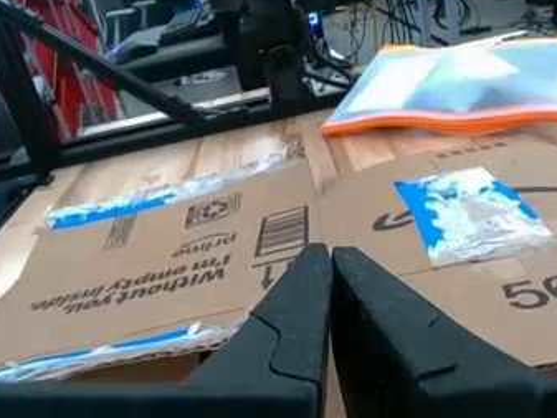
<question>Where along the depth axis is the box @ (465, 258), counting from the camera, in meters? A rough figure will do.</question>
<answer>0.30 m</answer>
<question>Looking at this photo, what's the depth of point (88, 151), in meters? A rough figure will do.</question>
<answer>0.75 m</answer>
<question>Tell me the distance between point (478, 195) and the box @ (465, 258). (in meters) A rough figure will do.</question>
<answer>0.08 m</answer>
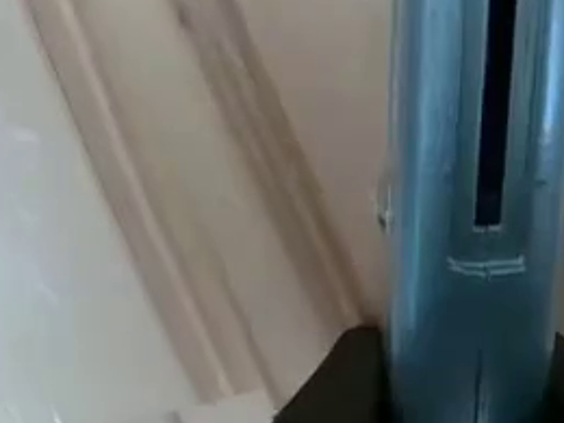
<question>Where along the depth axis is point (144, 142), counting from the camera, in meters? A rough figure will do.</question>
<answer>0.10 m</answer>
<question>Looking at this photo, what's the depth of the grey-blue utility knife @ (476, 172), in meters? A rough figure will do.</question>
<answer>0.07 m</answer>
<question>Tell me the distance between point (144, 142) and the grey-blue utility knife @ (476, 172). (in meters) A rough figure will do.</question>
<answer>0.05 m</answer>
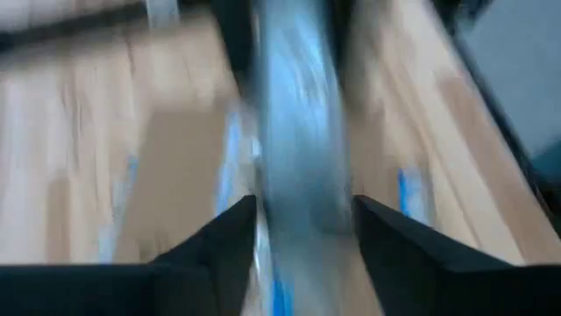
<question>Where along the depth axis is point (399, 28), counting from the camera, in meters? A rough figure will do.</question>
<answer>0.44 m</answer>
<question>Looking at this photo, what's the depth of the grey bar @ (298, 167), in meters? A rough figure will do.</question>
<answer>0.12 m</answer>
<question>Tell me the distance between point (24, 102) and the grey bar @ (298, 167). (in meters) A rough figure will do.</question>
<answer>0.51 m</answer>
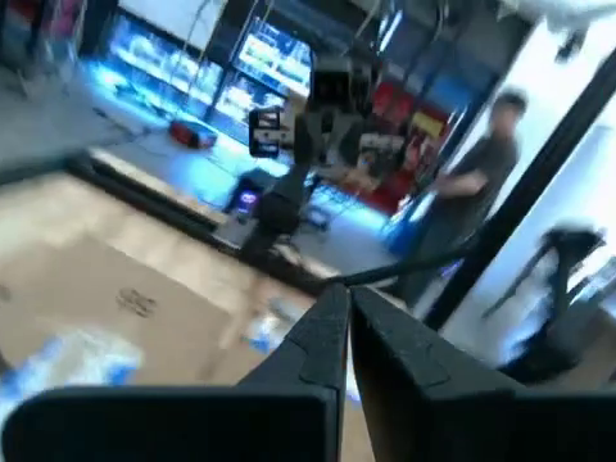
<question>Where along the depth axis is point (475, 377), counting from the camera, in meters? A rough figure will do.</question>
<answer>0.06 m</answer>
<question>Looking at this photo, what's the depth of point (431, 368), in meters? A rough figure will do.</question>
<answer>0.06 m</answer>
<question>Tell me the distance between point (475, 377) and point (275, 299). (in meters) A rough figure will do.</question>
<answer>0.65 m</answer>
